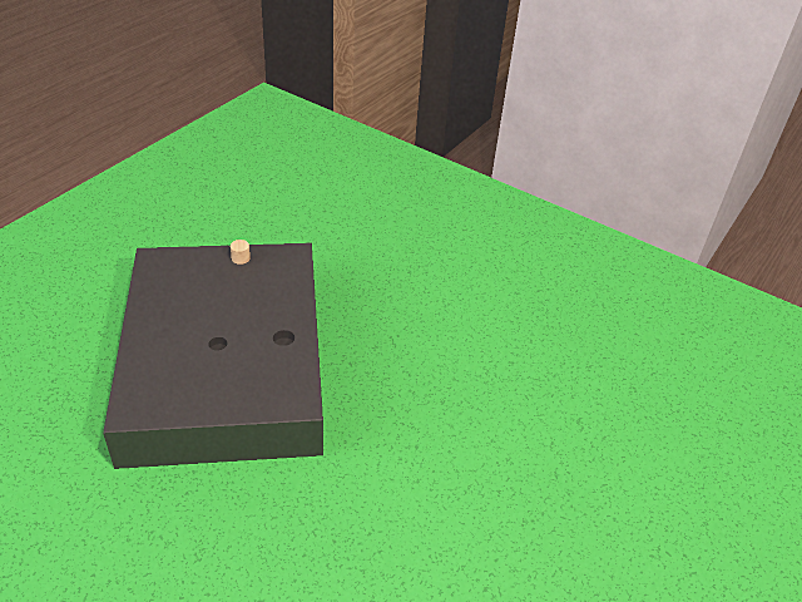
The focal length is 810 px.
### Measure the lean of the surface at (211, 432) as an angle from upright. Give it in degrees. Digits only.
2

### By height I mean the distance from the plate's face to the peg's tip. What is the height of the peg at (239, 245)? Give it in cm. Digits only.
0.9

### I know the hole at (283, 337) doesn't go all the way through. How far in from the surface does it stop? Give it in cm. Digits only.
0.5

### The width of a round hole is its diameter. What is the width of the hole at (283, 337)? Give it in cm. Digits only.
1.1

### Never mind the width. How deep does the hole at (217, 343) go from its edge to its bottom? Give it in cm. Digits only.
0.5

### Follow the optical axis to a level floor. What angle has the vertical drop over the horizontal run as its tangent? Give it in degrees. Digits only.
43

